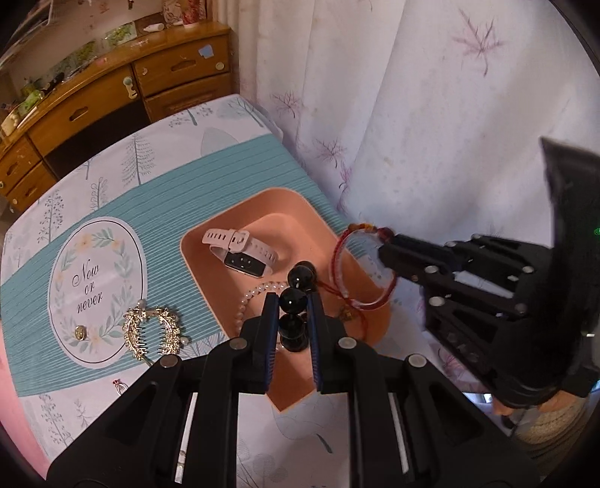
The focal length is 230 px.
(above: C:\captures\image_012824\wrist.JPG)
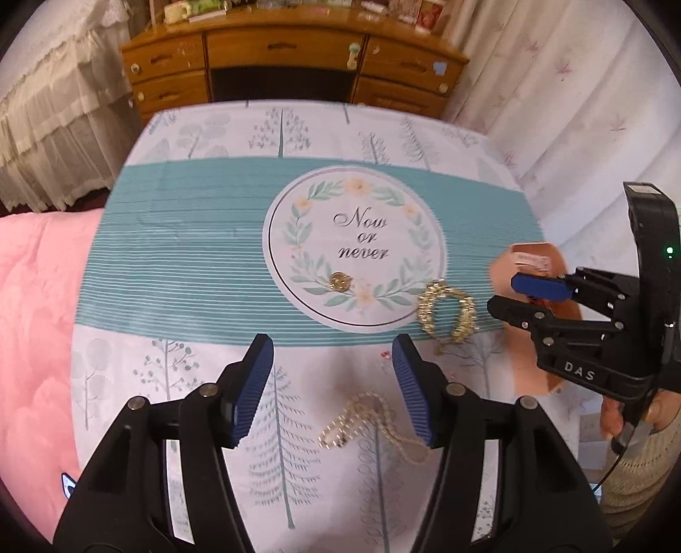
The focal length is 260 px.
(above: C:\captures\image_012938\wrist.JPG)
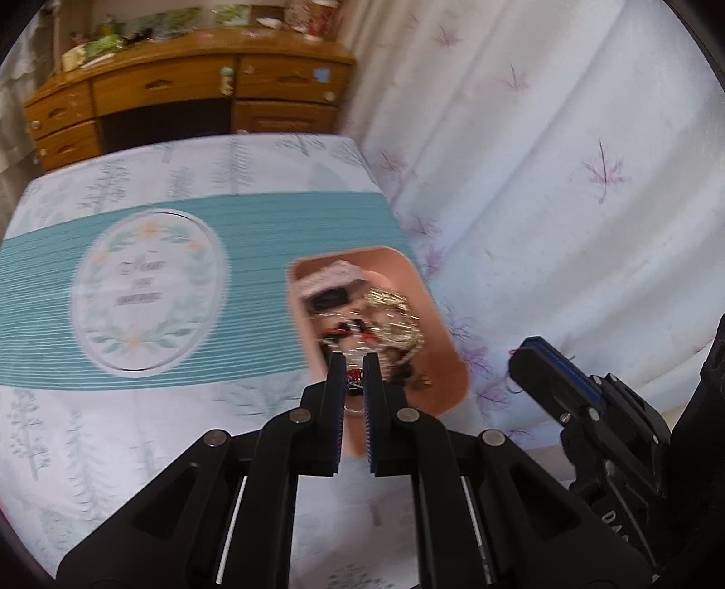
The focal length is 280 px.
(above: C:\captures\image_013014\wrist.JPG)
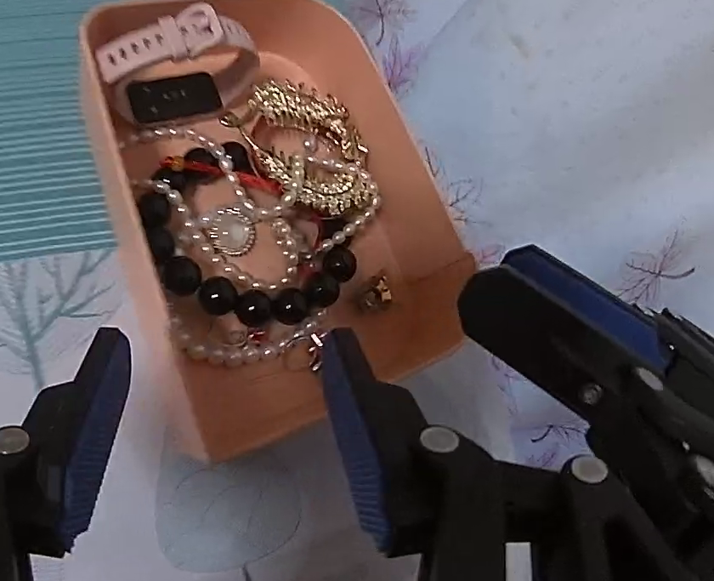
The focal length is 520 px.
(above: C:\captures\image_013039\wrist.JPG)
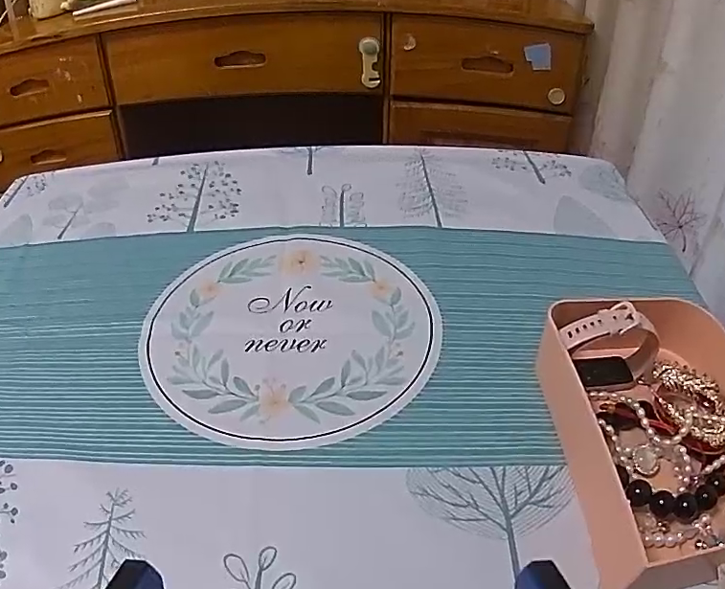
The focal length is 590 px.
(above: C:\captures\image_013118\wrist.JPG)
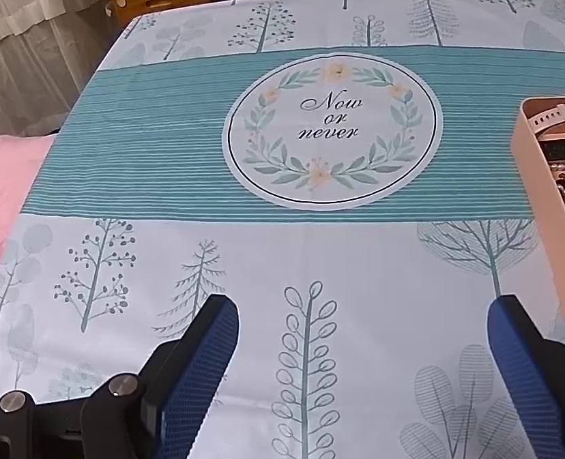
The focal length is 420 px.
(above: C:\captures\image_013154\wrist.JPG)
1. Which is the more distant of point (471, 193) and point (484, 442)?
point (471, 193)
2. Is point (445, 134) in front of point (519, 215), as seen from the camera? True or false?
False.
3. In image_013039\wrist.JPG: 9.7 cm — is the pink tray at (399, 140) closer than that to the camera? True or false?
False.
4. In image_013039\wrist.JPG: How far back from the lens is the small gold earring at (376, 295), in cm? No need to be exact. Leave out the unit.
24
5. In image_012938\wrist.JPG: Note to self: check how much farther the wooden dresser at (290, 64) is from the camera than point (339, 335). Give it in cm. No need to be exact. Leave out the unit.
41
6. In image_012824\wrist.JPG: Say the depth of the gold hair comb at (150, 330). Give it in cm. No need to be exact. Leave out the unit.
20
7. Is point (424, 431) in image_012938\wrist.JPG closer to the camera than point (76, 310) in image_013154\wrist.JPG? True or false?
True.
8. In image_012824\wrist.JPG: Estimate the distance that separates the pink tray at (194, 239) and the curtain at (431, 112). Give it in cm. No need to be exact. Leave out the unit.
29
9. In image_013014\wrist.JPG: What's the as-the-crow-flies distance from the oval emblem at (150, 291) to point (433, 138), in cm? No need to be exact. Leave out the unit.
50
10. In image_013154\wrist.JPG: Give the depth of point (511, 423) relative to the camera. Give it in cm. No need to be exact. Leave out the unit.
21
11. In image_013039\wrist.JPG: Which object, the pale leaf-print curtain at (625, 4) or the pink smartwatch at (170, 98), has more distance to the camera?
pale leaf-print curtain
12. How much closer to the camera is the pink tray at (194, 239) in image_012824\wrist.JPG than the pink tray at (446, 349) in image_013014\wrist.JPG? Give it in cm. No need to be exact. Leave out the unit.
5
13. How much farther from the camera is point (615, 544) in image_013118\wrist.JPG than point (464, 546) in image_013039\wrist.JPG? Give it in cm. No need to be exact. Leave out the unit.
18
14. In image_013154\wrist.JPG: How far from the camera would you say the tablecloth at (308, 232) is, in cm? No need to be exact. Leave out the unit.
32
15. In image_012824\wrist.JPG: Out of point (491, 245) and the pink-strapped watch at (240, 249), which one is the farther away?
pink-strapped watch at (240, 249)
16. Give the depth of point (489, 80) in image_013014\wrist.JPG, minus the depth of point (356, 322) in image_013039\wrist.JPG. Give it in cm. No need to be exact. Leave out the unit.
7
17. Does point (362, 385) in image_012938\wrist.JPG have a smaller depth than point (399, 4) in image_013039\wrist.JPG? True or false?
True.
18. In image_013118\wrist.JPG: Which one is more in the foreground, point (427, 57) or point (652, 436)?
point (652, 436)
